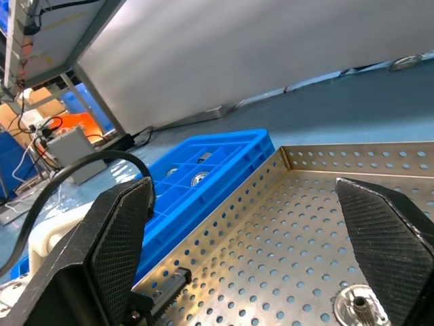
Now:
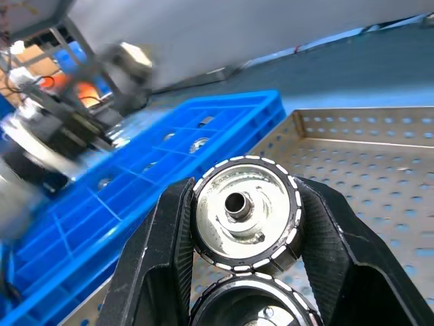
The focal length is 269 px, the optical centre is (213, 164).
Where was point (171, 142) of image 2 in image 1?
[174, 177]
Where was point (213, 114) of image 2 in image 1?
[211, 150]
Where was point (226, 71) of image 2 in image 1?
[222, 110]
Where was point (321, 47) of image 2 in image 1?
[306, 88]
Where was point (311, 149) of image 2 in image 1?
[297, 180]
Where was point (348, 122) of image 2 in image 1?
[325, 156]
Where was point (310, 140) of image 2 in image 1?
[296, 171]
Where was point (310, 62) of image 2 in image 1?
[297, 101]
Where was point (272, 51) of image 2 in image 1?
[263, 91]
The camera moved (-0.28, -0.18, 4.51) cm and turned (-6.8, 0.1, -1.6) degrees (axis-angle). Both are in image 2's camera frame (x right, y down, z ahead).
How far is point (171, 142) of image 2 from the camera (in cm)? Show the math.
In image 1: (174, 177)
Lens distortion: small
With the camera's turn undone = (174, 177) rotated by (6.8, -0.1, 1.6) degrees = (174, 144)
Shift in x = 174 - 171 = 3 px, too small to triangulate
Depth by eye ≈ 42.5 cm
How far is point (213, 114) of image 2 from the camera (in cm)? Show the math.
In image 1: (211, 150)
Lens distortion: small
With the camera's turn undone = (211, 150) rotated by (6.8, -0.1, 1.6) degrees = (211, 118)
Shift in y = 118 - 114 = 4 px, too small to triangulate
Depth by eye ≈ 44.8 cm
